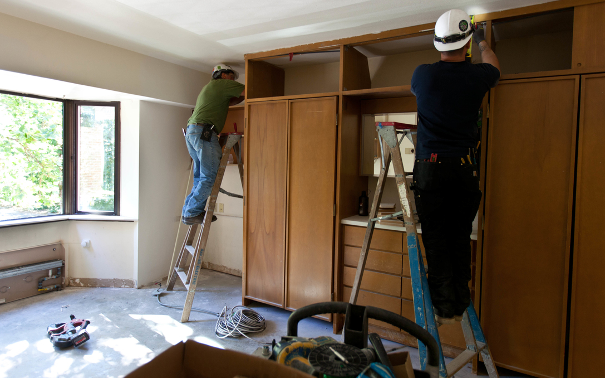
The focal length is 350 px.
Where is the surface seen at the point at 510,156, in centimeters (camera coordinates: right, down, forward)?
(137, -21, 233)

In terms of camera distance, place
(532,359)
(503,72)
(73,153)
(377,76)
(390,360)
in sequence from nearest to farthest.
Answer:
(390,360) < (532,359) < (503,72) < (377,76) < (73,153)

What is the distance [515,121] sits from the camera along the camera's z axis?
2.30 m

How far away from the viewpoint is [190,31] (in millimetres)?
3017

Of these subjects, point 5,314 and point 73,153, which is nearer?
point 5,314

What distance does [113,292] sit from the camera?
149 inches

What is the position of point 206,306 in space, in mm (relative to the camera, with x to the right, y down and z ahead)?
(-954, 1159, 3504)

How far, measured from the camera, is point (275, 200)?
3296 millimetres

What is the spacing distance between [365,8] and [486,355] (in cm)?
246

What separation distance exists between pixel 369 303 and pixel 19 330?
9.45ft

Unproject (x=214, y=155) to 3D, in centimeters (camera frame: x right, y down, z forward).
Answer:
(-84, -31, 333)

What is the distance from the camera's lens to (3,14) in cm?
270

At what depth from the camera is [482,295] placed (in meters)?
2.39

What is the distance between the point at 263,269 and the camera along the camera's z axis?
3.40 meters

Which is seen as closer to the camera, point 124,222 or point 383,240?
point 383,240

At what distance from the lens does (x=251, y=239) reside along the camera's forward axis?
345 centimetres

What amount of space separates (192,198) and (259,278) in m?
1.01

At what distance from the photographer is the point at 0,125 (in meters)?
3.47

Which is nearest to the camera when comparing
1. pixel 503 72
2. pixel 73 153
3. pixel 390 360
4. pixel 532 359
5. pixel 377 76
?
pixel 390 360

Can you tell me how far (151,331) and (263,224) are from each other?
1295 millimetres

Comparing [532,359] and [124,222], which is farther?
[124,222]

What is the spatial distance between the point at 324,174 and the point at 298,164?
280 millimetres

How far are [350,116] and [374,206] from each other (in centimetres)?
107
